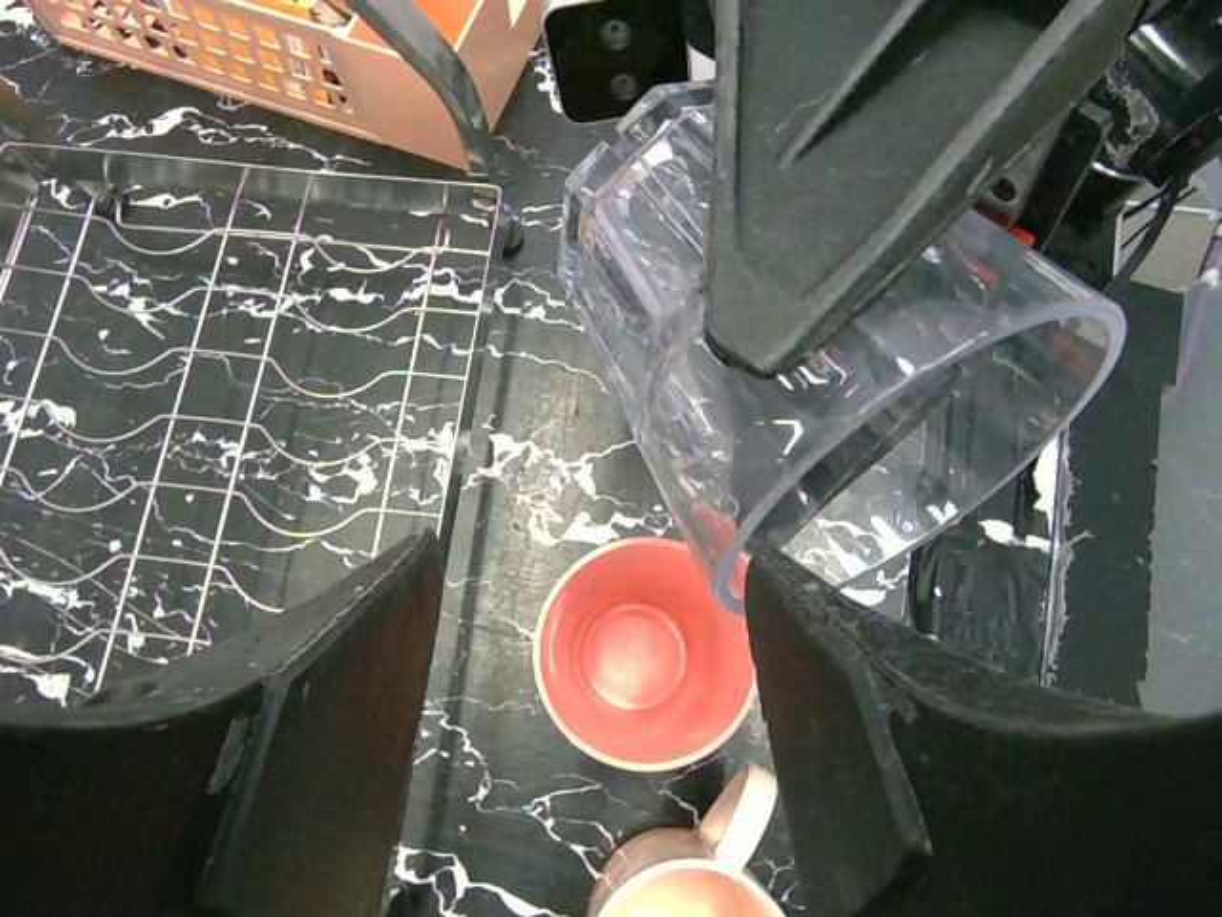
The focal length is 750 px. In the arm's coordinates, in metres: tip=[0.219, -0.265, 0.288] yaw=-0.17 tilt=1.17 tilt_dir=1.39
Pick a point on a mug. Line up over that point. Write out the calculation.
Mug: pixel (673, 870)
Where the gripper would land: (586, 642)
Error right in the picture ≈ 0.036 m
Error up in the picture ≈ -0.095 m
Picture right, in the arm's axes = (cos(yaw), sin(yaw)) = (cos(-0.17), sin(-0.17)) = (0.986, -0.169)
Picture up, in the arm's axes = (-sin(yaw), cos(yaw)) = (0.169, 0.986)
Move = error right × picture right + error up × picture up = 0.036 × (0.986, -0.169) + (-0.095) × (0.169, 0.986) = (0.019, -0.100) m
New position = tip + move = (0.219, -0.265) + (0.019, -0.100) = (0.238, -0.365) m
Length of the move = √(0.019² + (-0.100)²) = 0.102 m
Lined up to begin with (within 0.02 m)? 0.102 ≥ 0.02, so no
